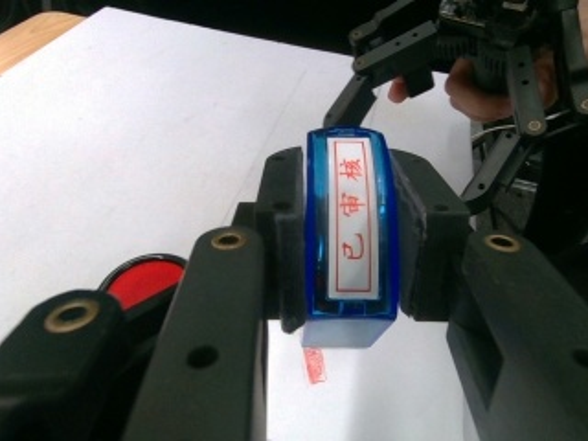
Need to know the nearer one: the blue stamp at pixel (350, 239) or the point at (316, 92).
The blue stamp at pixel (350, 239)
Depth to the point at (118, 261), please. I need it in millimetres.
About 288 mm
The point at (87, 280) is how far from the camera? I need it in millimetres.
About 277 mm
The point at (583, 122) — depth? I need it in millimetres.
About 169 mm
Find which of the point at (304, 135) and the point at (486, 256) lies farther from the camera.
The point at (304, 135)
